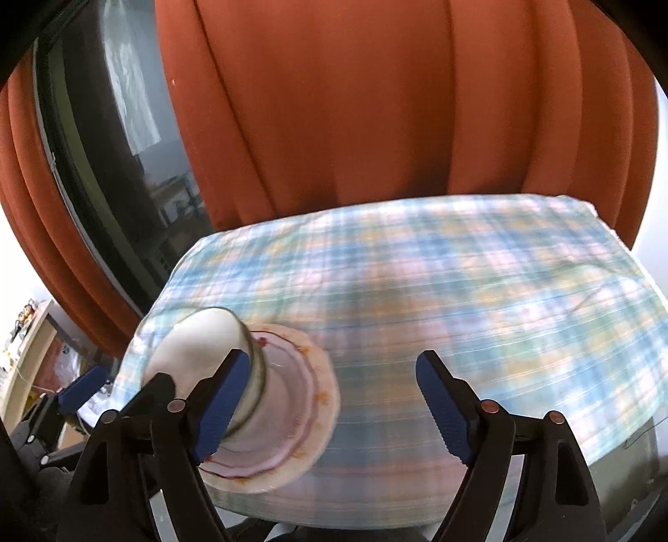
the surface at (383, 274) distance to camera = 0.402 m.
the surface at (338, 284) depth estimate = 0.402 m.
farther of the surface at (254, 304) and the surface at (298, 409) = The surface at (254, 304).
depth at the surface at (276, 212) = 0.597 m.
farther item, the surface at (294, 447) vs the surface at (419, 83) = The surface at (419, 83).
est. distance the surface at (419, 83) to the surface at (338, 284) = 0.429 m.
